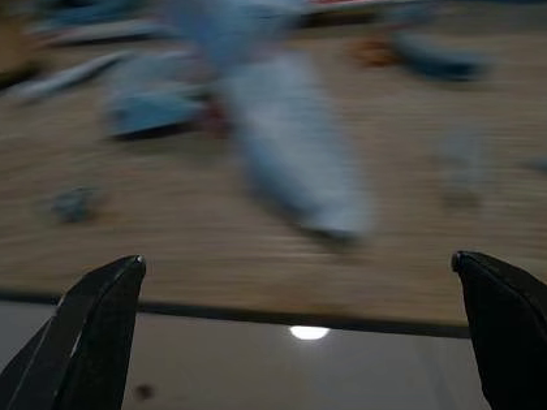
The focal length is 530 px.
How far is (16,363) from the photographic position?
0.075m

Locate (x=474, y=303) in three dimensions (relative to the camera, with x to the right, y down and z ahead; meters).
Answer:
(0.039, 0.019, 0.101)

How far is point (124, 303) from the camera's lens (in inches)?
3.72

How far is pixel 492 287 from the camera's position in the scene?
0.093 metres

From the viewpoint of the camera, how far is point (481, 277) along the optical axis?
9.8 cm

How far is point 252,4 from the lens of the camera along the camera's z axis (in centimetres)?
25.0

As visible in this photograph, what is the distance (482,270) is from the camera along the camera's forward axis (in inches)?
3.85

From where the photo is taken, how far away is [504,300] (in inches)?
3.52

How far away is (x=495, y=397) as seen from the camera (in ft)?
0.309

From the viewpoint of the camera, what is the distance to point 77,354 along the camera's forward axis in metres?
0.073
